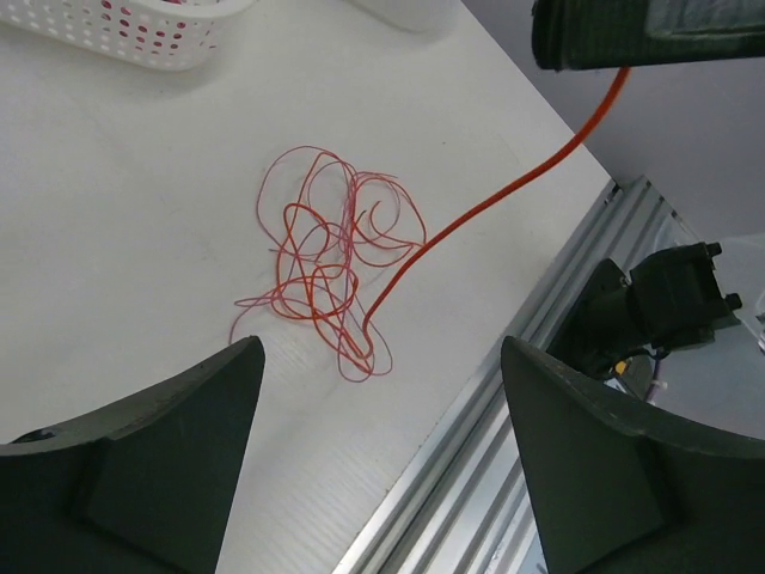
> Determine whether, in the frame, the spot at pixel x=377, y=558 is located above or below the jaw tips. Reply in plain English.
The spot at pixel x=377, y=558 appears below the jaw tips in the frame.
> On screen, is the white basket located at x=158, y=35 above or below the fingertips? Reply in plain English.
In the photo, the white basket located at x=158, y=35 is above the fingertips.
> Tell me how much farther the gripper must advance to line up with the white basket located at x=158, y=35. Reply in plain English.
10.9 inches.
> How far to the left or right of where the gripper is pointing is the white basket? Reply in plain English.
Estimate: 6.4 inches to the left.
